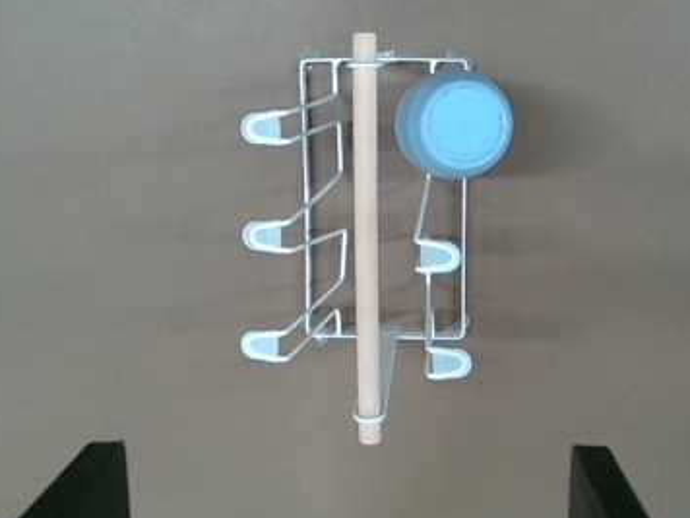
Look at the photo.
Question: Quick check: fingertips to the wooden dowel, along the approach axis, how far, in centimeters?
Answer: 26.7 cm more.

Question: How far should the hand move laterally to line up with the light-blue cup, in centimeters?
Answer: Just about 4.3 cm to the right.

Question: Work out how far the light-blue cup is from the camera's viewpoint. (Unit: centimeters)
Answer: It's roughly 43.8 cm from the lens.

